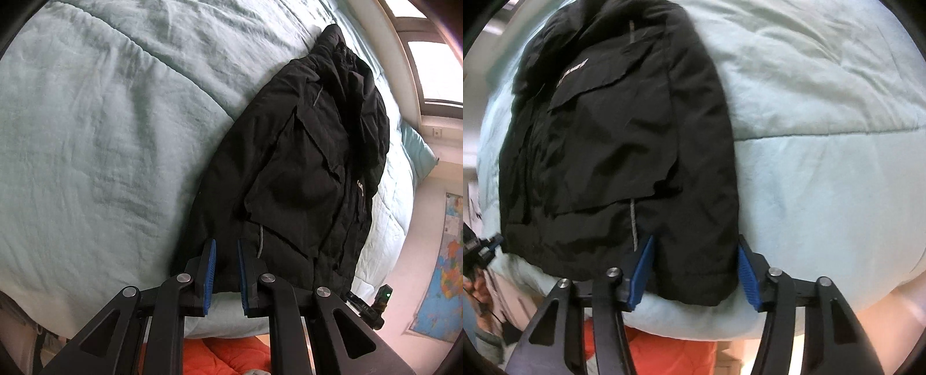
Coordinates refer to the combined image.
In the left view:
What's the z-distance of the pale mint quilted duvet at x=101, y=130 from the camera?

approx. 97 mm

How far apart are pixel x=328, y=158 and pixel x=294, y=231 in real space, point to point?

approx. 126 mm

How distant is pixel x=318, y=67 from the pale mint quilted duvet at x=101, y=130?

approx. 301 mm

